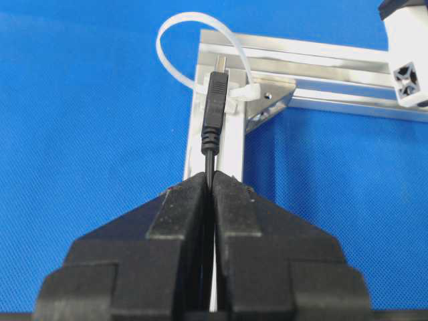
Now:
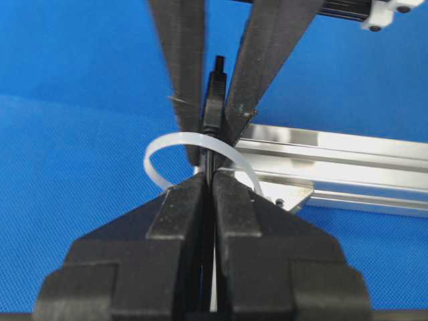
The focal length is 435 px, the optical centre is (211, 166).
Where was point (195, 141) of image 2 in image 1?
[200, 18]
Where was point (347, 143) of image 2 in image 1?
[325, 50]
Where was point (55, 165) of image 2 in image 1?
[78, 72]
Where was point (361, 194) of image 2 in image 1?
[336, 93]
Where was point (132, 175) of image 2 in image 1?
[144, 81]
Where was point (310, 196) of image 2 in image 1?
[294, 96]
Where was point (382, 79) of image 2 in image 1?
[360, 11]
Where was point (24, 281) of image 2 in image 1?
[56, 158]
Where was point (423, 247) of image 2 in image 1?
[388, 141]
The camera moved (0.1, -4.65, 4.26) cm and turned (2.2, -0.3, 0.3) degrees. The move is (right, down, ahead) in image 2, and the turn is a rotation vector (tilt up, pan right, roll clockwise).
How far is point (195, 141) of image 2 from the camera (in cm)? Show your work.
In image 1: (200, 18)
Lens distortion: small
With the camera's turn undone = (200, 18) rotated by (-2.2, 0.3, -0.3) degrees = (202, 36)
Disparity in y = 36 - 141 = -105 px
Pixels from centre = 36 - 166 = -130 px
Depth = (focal length · move down - pixels from centre · move ahead) / disparity = (435 · (-4.65) - (-130) · 4.26) / (-105) = (-2022.75 - (-553.8)) / (-105) = -1468.95 / (-105) = 14.0 cm
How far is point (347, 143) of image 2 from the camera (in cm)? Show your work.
In image 1: (325, 50)
Lens distortion: small
With the camera's turn undone = (325, 50) rotated by (-2.2, 0.3, -0.3) degrees = (326, 67)
Disparity in y = 67 - 143 = -76 px
Pixels from centre = 67 - 166 = -99 px
Depth = (focal length · move down - pixels from centre · move ahead) / disparity = (435 · (-4.65) - (-99) · 4.26) / (-76) = (-2022.75 - (-421.74)) / (-76) = -1601.01 / (-76) = 21.1 cm
